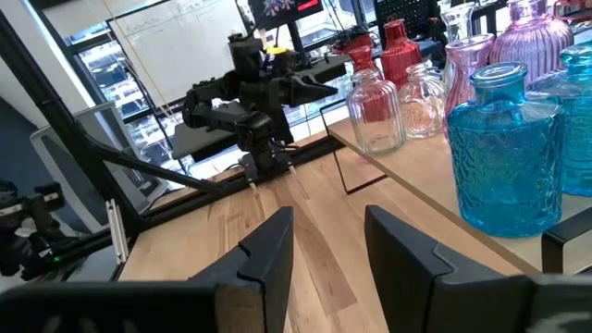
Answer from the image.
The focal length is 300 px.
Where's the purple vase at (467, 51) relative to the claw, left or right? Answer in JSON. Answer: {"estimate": "right"}
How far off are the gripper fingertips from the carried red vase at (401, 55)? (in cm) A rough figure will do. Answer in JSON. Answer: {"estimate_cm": 40}
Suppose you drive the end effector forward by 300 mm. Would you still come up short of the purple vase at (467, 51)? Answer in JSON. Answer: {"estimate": false}
